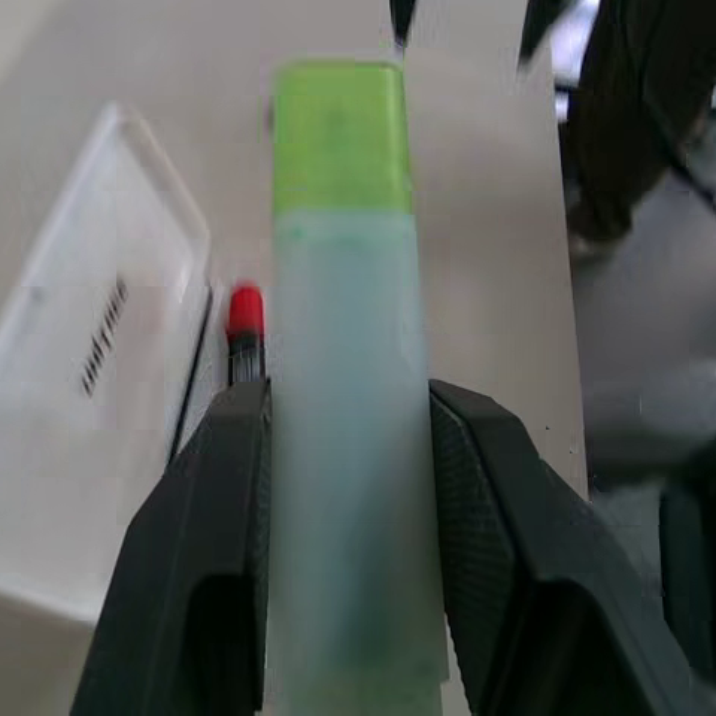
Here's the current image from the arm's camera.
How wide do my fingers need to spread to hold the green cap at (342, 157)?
Somewhere near 22 millimeters.

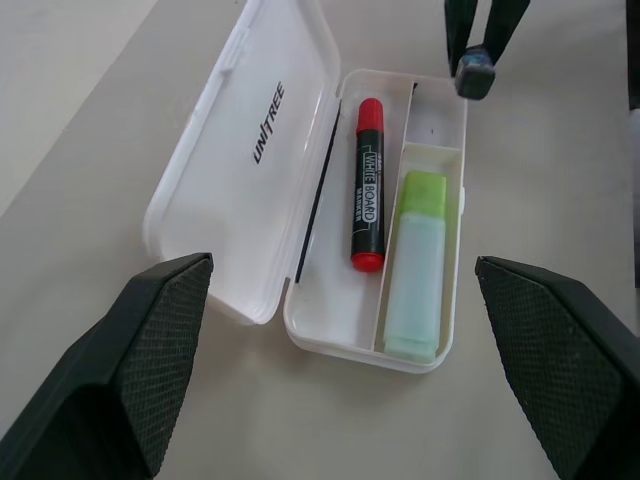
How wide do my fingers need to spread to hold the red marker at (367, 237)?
Somewhere near 15 millimeters.

